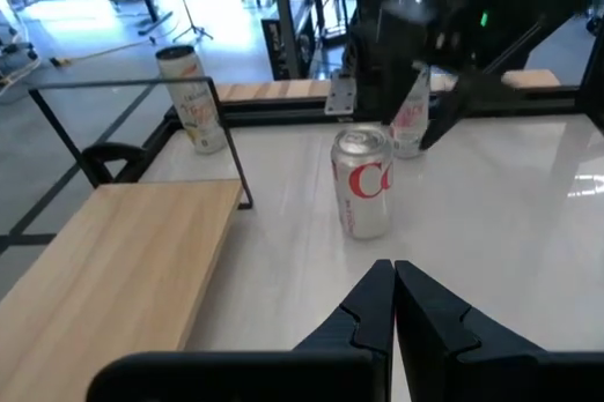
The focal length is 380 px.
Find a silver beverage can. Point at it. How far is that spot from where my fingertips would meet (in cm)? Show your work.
Where the fingertips would meet: pixel (391, 278), depth ≈ 11.0 cm
Silver beverage can: pixel (361, 156), depth ≈ 36.2 cm
Forward = object depth − fingertip depth = 36.2 − 11.0 = 25.2 cm
Right of the fingertips ≈ -0.5 cm
Down from the fingertips ≈ -7.3 cm
Distance = √(forward² + right² + down²) = √(25.2² + (-0.5)² + (-7.3)²) = 26.2 cm
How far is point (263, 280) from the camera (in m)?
0.425
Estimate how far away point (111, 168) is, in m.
0.588
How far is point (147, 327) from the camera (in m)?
0.330
